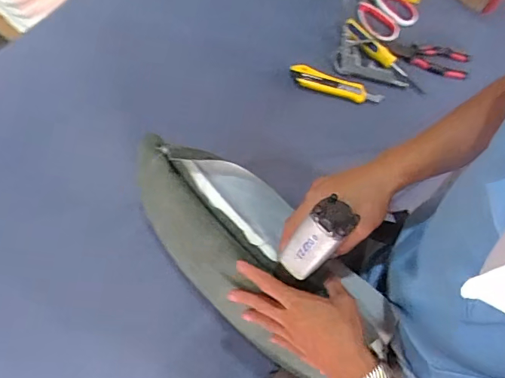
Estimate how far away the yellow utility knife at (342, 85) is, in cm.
77.8
